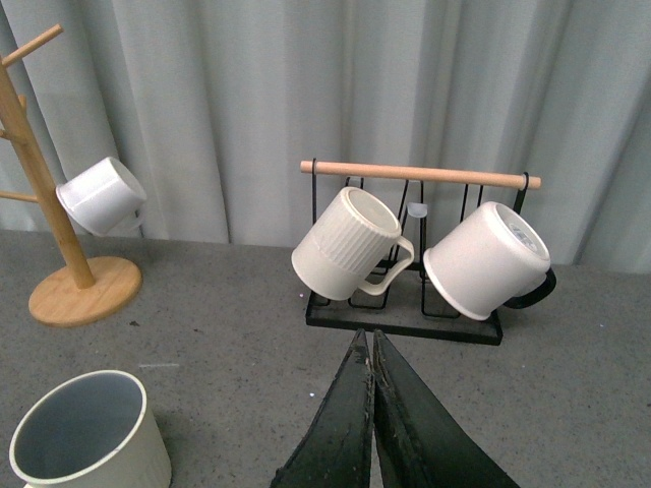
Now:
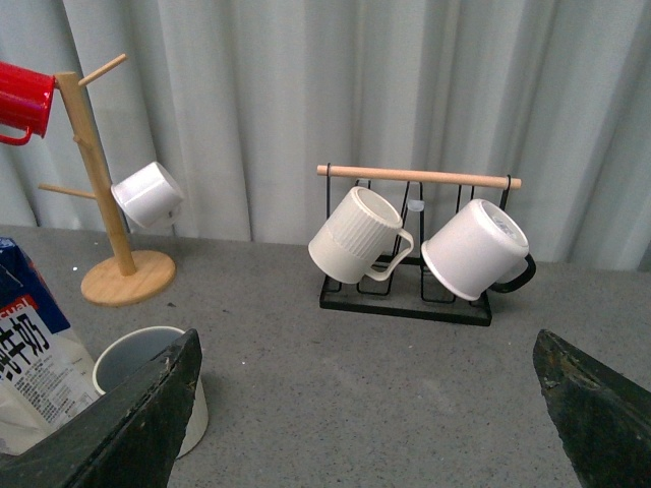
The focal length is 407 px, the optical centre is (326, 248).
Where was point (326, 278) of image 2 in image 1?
[312, 291]
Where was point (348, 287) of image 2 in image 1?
[338, 302]
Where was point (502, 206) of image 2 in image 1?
[518, 209]
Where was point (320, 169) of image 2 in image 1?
[305, 165]
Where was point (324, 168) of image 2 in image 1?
[309, 164]
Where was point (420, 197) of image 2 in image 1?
[421, 197]
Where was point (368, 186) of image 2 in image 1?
[361, 185]
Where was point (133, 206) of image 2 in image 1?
[83, 211]
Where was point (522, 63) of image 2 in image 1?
[540, 38]
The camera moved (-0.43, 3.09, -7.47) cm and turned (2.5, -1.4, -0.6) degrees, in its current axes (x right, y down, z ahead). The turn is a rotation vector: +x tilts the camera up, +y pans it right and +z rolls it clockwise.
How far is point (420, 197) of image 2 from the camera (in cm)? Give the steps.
Match in image 1: (421, 197)
Lens distortion: small
Without the rotation = (421, 197) rotated by (-2.5, 1.4, 0.6) degrees = (432, 216)
Parallax in y = 216 - 197 = 19 px
Pixels from centre = 216 - 248 = -32 px
Depth = (focal length * move down - pixels from centre * move ahead) / parallax = (407 * 3.09 - (-32) * (-7.47)) / 19 = (1257.63 - 239.04) / 19 = 1018.59 / 19 = 53.6 cm
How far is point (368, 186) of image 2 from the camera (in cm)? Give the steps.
Match in image 1: (361, 185)
Lens distortion: small
Without the rotation = (361, 185) rotated by (-2.5, 1.4, 0.6) degrees = (371, 203)
Parallax in y = 203 - 186 = 17 px
Pixels from centre = 203 - 248 = -45 px
Depth = (focal length * move down - pixels from centre * move ahead) / parallax = (407 * 3.09 - (-45) * (-7.47)) / 17 = (1257.63 - 336.15) / 17 = 921.48 / 17 = 54.2 cm
